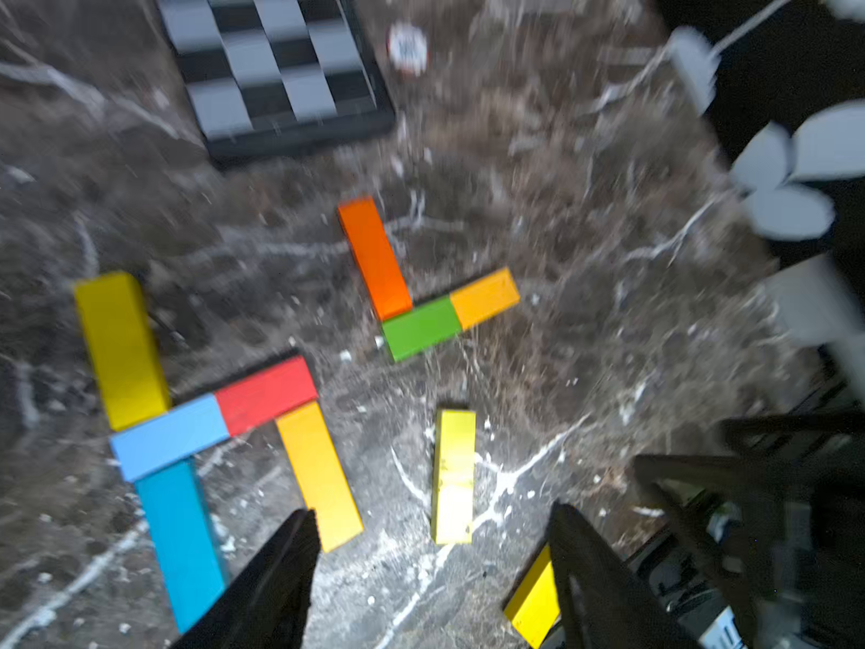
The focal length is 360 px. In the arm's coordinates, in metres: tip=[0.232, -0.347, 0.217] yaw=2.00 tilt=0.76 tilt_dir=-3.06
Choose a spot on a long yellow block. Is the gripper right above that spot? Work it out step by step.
Long yellow block: pixel (120, 352)
Where the gripper would land: (350, 448)
Error right in the picture ≈ -0.147 m
Error up in the picture ≈ 0.059 m
Picture right, in the arm's axes = (cos(yaw), sin(yaw)) = (cos(2.00), sin(2.00)) = (-0.416, 0.909)
Picture up, in the arm's axes = (-sin(yaw), cos(yaw)) = (-0.909, -0.416)
Move = error right · picture right + error up · picture up = -0.147 · (-0.416, 0.909) + 0.059 · (-0.909, -0.416) = (0.008, -0.158) m
Target = tip + move = (0.232, -0.347) + (0.008, -0.158) = (0.240, -0.505) m
Distance to move = √(0.008² + (-0.158)²) = 0.158 m
Lined up (within 0.02 m)? 0.158 ≥ 0.02, so no
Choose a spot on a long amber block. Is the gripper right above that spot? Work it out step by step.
Long amber block: pixel (319, 474)
Where the gripper would land: (350, 448)
Error right in the picture ≈ -0.022 m
Error up in the picture ≈ -0.014 m
Picture right, in the arm's axes = (cos(yaw), sin(yaw)) = (cos(2.00), sin(2.00)) = (-0.416, 0.909)
Picture up, in the arm's axes = (-sin(yaw), cos(yaw)) = (-0.909, -0.416)
Move = error right · picture right + error up · picture up = -0.022 · (-0.416, 0.909) + (-0.014) · (-0.909, -0.416) = (0.022, -0.014) m
Target = tip + move = (0.232, -0.347) + (0.022, -0.014) = (0.254, -0.361) m
Distance to move = √(0.022² + (-0.014)²) = 0.026 m
Lined up (within 0.02 m)? 0.026 ≥ 0.02, so no
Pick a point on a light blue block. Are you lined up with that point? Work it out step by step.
Light blue block: pixel (168, 435)
Where the gripper would land: (350, 448)
Error right in the picture ≈ -0.115 m
Error up in the picture ≈ 0.012 m
Picture right, in the arm's axes = (cos(yaw), sin(yaw)) = (cos(2.00), sin(2.00)) = (-0.416, 0.909)
Picture up, in the arm's axes = (-sin(yaw), cos(yaw)) = (-0.909, -0.416)
Move = error right · picture right + error up · picture up = -0.115 · (-0.416, 0.909) + 0.012 · (-0.909, -0.416) = (0.037, -0.110) m
Target = tip + move = (0.232, -0.347) + (0.037, -0.110) = (0.269, -0.457) m
Distance to move = √(0.037² + (-0.110)²) = 0.116 m
Lined up (within 0.02 m)? 0.116 ≥ 0.02, so no
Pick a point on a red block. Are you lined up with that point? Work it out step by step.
Red block: pixel (265, 395)
Where the gripper would land: (350, 448)
Error right in the picture ≈ -0.061 m
Error up in the picture ≈ 0.035 m
Picture right, in the arm's axes = (cos(yaw), sin(yaw)) = (cos(2.00), sin(2.00)) = (-0.416, 0.909)
Picture up, in the arm's axes = (-sin(yaw), cos(yaw)) = (-0.909, -0.416)
Move = error right · picture right + error up · picture up = -0.061 · (-0.416, 0.909) + 0.035 · (-0.909, -0.416) = (-0.006, -0.070) m
Target = tip + move = (0.232, -0.347) + (-0.006, -0.070) = (0.226, -0.417) m
Distance to move = √((-0.006)² + (-0.070)²) = 0.070 m
Lined up (within 0.02 m)? 0.070 ≥ 0.02, so no
